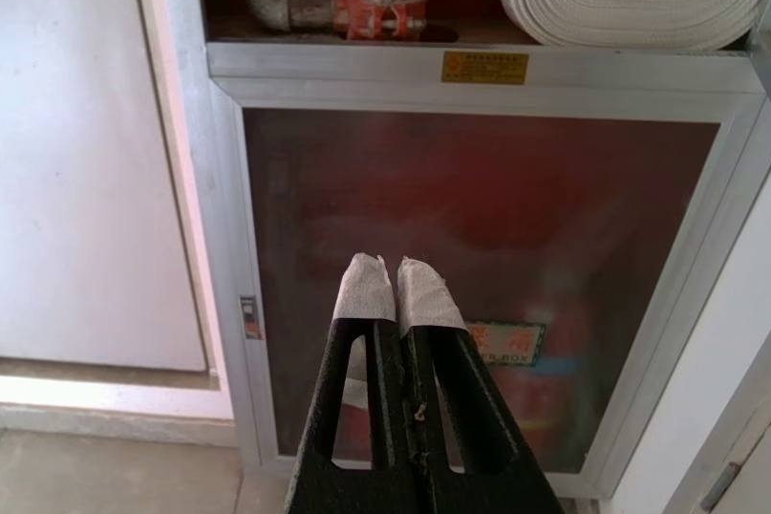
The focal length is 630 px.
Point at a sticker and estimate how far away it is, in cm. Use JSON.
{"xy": [471, 66], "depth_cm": 69.6}
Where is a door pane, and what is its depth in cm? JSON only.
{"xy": [534, 203], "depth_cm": 79.9}
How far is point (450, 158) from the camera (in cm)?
77.0
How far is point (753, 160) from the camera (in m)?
0.721
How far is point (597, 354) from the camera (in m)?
0.954
